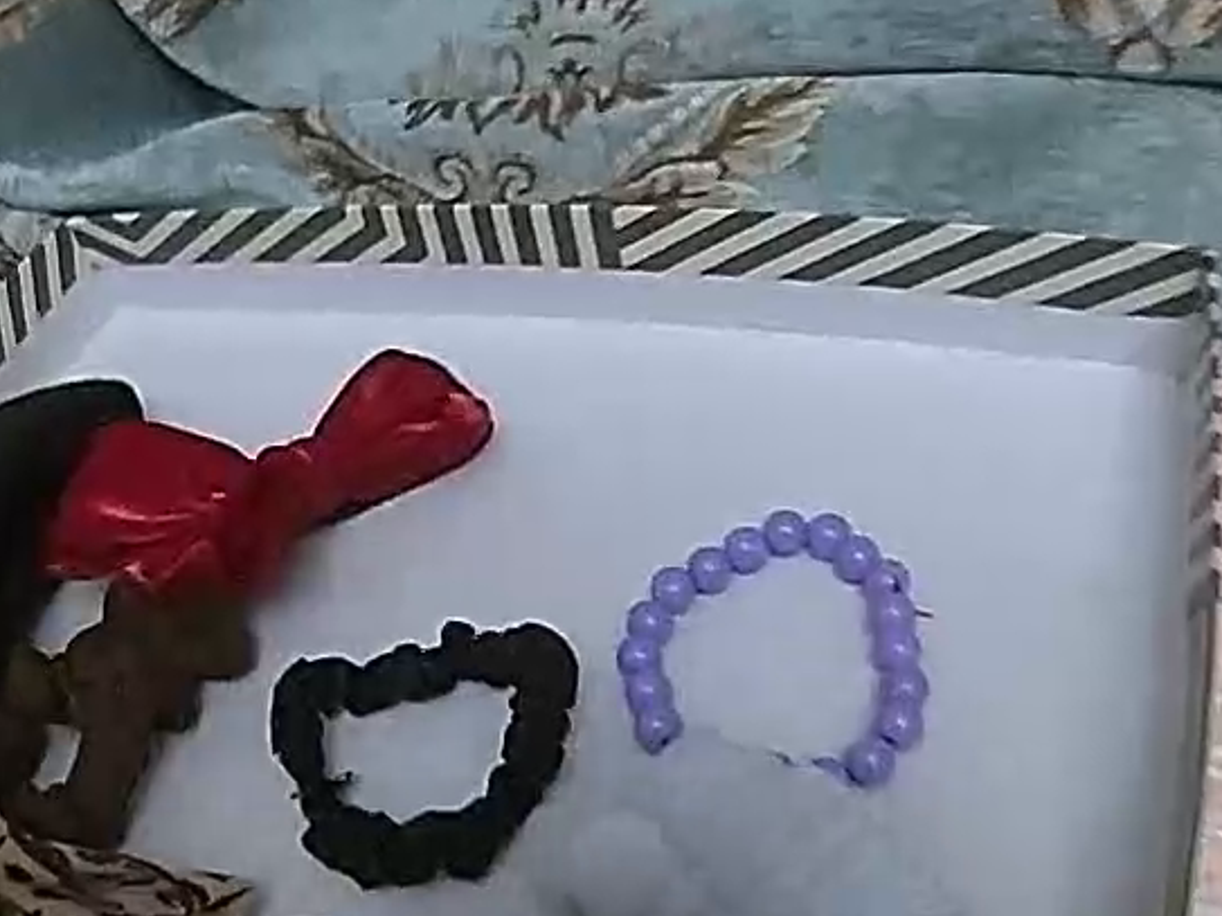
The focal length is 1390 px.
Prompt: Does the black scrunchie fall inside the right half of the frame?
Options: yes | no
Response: no

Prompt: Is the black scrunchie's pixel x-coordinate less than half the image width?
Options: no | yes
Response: yes

